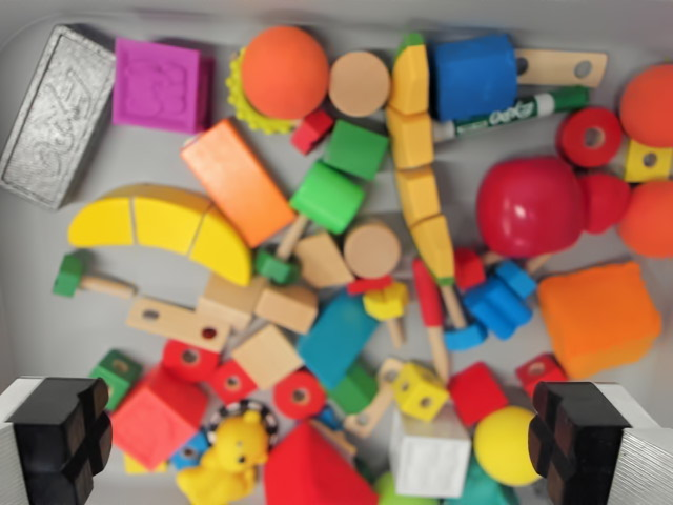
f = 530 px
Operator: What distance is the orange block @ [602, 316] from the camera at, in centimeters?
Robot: It's roughly 43.7 centimeters from the lens.
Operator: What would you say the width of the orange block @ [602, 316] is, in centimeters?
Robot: That'd be about 8.7 centimeters.
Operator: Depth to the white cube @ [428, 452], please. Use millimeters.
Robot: I'd estimate 442 millimeters.
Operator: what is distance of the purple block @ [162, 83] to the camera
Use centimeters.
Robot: I'd say 36.1 centimeters.
